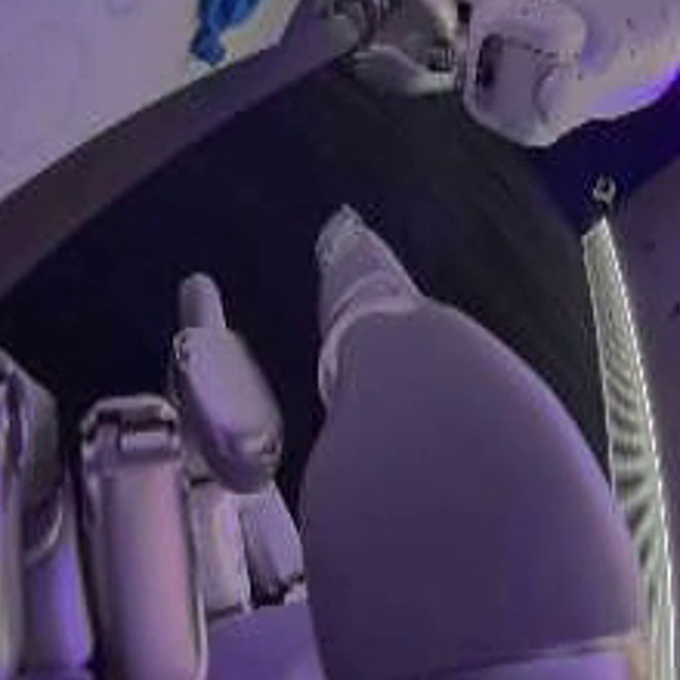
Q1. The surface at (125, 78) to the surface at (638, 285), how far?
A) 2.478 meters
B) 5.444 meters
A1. A

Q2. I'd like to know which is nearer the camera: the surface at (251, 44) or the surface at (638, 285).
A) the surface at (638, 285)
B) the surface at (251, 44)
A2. B

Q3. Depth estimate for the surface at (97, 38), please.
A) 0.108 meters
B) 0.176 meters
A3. B

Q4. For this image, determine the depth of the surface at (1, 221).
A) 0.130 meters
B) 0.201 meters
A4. B

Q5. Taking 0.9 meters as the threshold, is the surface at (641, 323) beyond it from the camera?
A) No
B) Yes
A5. B

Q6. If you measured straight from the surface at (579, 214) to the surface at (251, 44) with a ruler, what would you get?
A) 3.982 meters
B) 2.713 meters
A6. B

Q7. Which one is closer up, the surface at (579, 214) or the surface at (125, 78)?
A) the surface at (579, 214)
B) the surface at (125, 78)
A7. B

